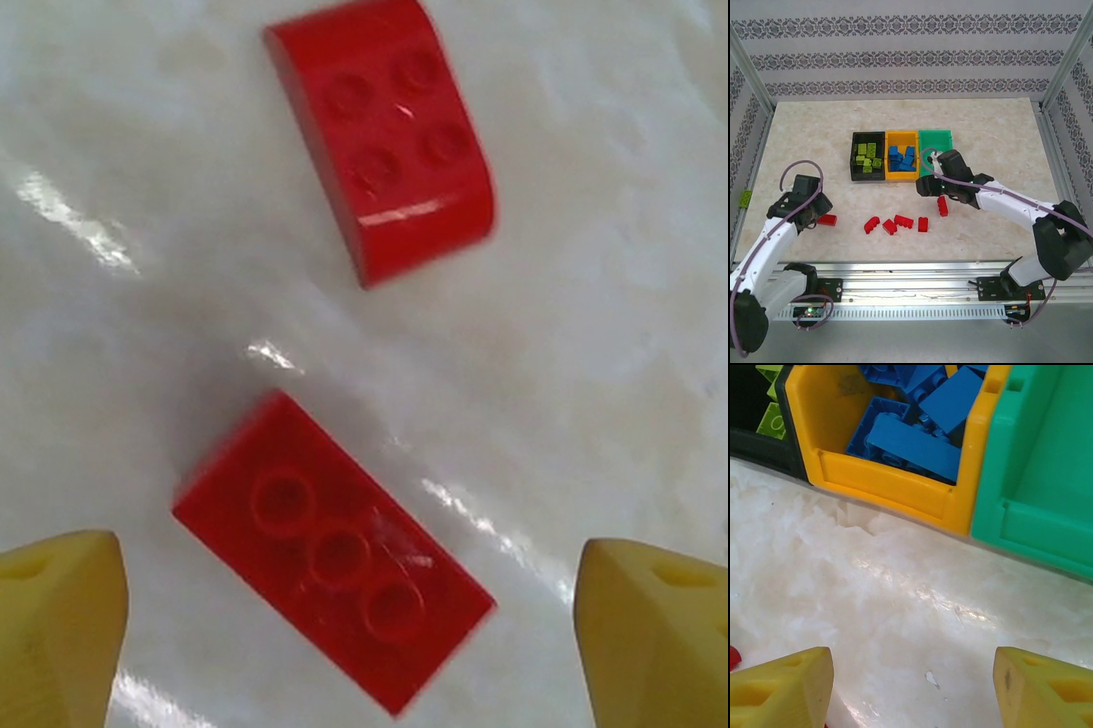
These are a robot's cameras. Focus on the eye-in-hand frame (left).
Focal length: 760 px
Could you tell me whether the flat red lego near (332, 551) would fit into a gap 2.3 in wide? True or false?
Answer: True
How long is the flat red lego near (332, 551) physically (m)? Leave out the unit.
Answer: 0.064
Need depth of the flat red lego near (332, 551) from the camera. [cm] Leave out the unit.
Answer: 15.3
